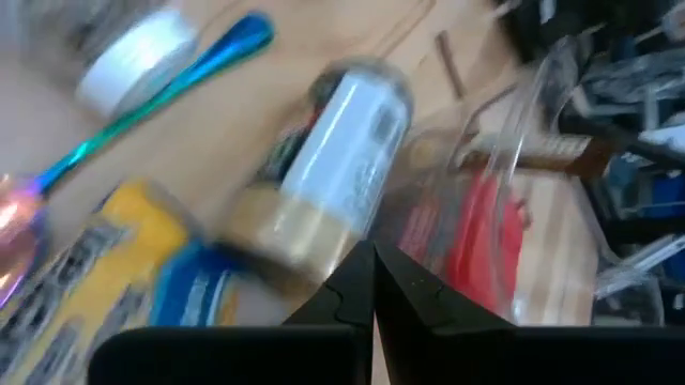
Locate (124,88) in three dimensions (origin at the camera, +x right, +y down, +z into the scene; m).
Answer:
(-0.073, -0.036, 0.114)

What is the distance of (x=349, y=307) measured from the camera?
0.210ft

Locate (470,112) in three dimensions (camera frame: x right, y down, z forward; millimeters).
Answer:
(122, -81, 335)

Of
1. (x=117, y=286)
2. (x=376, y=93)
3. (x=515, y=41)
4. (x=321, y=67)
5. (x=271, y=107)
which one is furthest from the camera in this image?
(x=515, y=41)

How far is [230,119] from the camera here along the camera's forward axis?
0.567 feet

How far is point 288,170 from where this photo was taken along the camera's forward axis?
0.133 meters

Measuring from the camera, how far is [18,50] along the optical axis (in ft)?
0.383

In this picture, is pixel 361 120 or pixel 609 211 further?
pixel 609 211

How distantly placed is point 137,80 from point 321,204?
0.075 metres

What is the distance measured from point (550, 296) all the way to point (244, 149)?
0.401 metres

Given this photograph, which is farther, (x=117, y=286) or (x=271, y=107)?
(x=271, y=107)

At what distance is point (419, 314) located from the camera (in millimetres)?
62

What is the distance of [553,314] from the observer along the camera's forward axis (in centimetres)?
40.5

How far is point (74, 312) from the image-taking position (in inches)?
3.96

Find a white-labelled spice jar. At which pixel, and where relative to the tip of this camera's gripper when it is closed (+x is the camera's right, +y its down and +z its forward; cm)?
[345, 139], offset (-1.0, -4.2, 3.4)

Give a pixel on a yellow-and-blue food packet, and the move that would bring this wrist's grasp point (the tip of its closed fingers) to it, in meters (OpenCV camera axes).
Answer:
(118, 257), offset (-0.082, 0.000, -0.001)

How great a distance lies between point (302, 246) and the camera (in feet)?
0.401

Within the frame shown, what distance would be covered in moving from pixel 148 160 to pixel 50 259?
4.9 cm

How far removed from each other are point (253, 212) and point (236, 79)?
0.086 m
